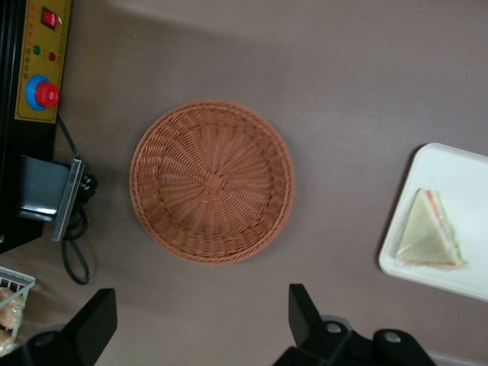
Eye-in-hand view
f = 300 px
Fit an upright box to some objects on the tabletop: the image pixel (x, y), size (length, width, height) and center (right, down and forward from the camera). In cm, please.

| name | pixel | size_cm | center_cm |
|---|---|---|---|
| brown wicker basket | [212, 182] | [28.4, 28.4, 5.3] | [-5.6, 0.2, 55.0] |

